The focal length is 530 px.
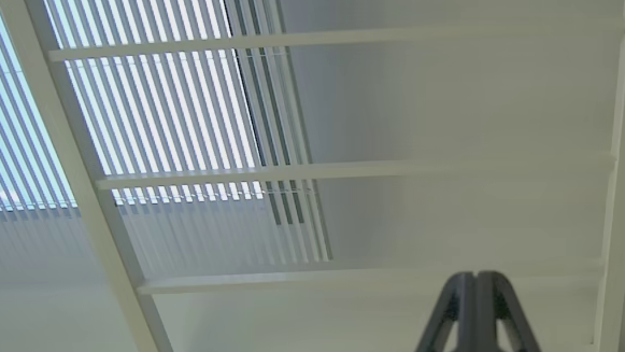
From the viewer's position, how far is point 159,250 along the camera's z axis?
1.22 m

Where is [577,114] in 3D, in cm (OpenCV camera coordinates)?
(49.5, -12.5, 94.0)

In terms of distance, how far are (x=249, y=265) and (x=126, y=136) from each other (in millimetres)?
357

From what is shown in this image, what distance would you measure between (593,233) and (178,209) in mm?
841

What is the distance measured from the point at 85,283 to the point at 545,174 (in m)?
1.04

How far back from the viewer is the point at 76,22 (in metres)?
0.95

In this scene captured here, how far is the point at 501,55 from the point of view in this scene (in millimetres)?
947

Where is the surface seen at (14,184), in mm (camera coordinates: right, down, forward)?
(-631, 27, 1354)

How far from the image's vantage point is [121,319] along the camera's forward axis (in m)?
1.25

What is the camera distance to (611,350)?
0.83m

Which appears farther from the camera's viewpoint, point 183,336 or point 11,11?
point 183,336

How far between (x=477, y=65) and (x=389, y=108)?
0.600 feet

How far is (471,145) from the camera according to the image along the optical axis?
1.01 metres

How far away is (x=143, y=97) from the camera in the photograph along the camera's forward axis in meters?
0.95

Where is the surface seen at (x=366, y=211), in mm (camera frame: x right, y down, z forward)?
(109, 71, 1096)

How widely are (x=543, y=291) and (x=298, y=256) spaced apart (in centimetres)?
51.6

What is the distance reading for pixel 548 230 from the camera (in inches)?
38.94

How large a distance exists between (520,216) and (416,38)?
45.9cm

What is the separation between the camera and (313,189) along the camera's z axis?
3.456 feet
